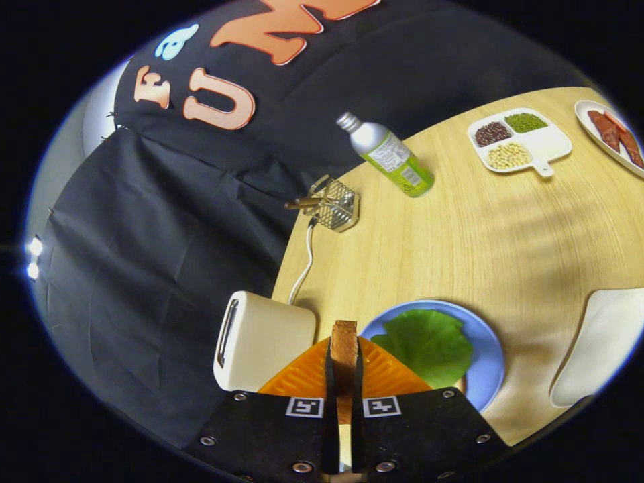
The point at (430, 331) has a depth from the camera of one hundred ninety-five millimetres.
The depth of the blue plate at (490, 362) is one hundred twenty-seven millimetres.
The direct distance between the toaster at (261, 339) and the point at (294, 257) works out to three hundred sixty-five millimetres.
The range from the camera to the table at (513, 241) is one hundred seventy-nine millimetres.
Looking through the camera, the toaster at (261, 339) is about three hundred nineteen millimetres away.
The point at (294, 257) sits six hundred sixty-two millimetres from the camera.
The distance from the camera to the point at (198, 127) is seven hundred eight millimetres.
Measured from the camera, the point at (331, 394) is seventy-three millimetres away.
